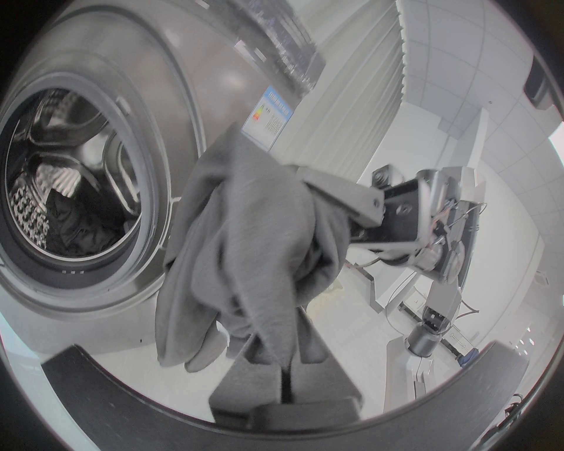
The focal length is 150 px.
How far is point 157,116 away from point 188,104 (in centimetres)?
3.6

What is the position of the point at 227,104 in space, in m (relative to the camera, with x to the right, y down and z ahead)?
(-0.066, -0.147, 0.149)

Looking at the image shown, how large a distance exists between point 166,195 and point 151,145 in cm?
7.1

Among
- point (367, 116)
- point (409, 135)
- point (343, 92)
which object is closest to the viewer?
point (343, 92)

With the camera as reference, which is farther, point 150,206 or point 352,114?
point 352,114

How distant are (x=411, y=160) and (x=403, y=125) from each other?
0.635m

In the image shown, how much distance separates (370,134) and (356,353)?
7.143 ft

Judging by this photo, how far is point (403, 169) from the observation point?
1862 mm

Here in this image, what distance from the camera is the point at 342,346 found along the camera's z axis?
74.4cm

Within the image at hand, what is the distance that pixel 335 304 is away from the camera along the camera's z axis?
1145mm

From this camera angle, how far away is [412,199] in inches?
3.47

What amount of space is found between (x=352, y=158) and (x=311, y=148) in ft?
2.810

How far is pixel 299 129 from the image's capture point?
76.8 cm

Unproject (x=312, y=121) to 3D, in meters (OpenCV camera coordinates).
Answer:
(0.186, -0.644, 0.821)

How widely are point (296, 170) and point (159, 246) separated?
24.3 cm

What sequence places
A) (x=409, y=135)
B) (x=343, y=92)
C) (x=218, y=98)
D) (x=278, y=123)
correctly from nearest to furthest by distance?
(x=218, y=98)
(x=278, y=123)
(x=343, y=92)
(x=409, y=135)

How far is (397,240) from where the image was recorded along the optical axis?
0.093m

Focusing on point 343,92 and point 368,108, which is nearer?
point 343,92

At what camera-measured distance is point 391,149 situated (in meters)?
1.937

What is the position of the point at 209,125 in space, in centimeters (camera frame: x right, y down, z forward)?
(-8.8, -12.1, 15.4)

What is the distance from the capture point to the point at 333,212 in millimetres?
100

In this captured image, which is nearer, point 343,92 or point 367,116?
point 343,92

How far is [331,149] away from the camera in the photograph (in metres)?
1.167
